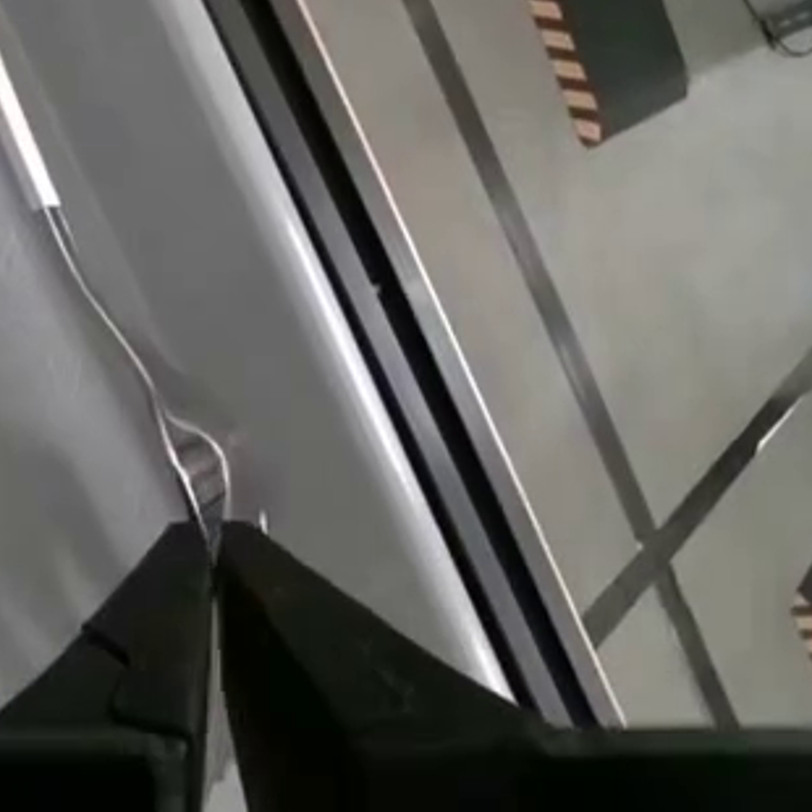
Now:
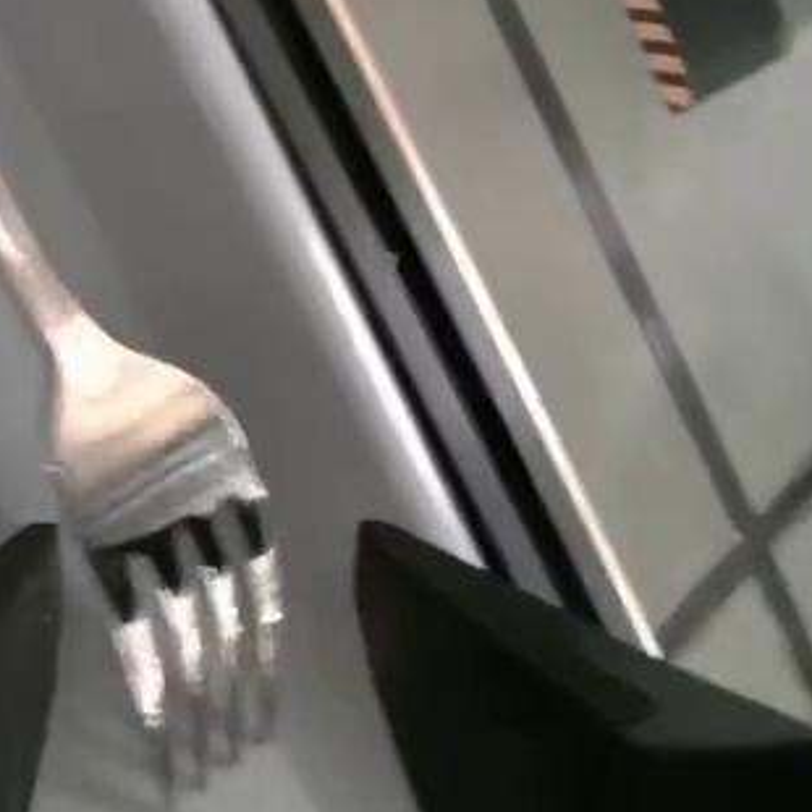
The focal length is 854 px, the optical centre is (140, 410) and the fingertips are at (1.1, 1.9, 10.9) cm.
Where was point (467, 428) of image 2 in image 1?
[441, 444]
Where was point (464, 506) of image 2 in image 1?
[439, 514]
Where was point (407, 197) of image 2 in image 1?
[389, 235]
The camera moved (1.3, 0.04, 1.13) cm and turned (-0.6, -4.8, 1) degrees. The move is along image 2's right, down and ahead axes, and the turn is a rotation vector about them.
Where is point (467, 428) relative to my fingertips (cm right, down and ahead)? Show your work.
Match in image 1: (441, 444)
Lens distortion: small
With the camera's turn undone = (441, 444) rotated by (0.6, 4.8, -1) degrees = (524, 430)
Parallax in x = 524 - 467 = 57 px
Pixels from centre = 524 - 140 = 384 px
Depth = (focal length * move right - pixels from centre * move ahead) / parallax = (854 * 1.3 - 384 * 1.13) / 57 = (1110.2 - 433.92) / 57 = 676.28 / 57 = 11.9 cm
Right of the camera = (x - centre x) * depth / focal length = (467 - 140) * 11.9 / 854 = 4.6 cm
Down from the camera = (y - centre y) * depth / focal length = (428 - 410) * 11.9 / 854 = 0.3 cm
Offset = (right, down, depth) - fingertips = (4.6, 0.3, 11.9) - (1.1, 1.9, 10.9) = (3.5, -1.6, 1.0) cm
If I closed now, would that point be between the fingertips? maybe
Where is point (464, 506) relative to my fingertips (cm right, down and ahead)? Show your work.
Match in image 1: (439, 514)
Lens distortion: small
With the camera's turn undone = (439, 514) rotated by (0.6, 4.8, -1) degrees = (523, 502)
Parallax in x = 523 - 464 = 59 px
Pixels from centre = 523 - 140 = 383 px
Depth = (focal length * move right - pixels from centre * move ahead) / parallax = (854 * 1.3 - 383 * 1.13) / 59 = (1110.2 - 432.79) / 59 = 677.41 / 59 = 11.5 cm
Right of the camera = (x - centre x) * depth / focal length = (464 - 140) * 11.5 / 854 = 4.4 cm
Down from the camera = (y - centre y) * depth / focal length = (506 - 410) * 11.5 / 854 = 1.3 cm
Offset = (right, down, depth) - fingertips = (4.4, 1.3, 11.5) - (1.1, 1.9, 10.9) = (3.3, -0.6, 0.6) cm
If I closed now, would that point be between the fingertips? maybe
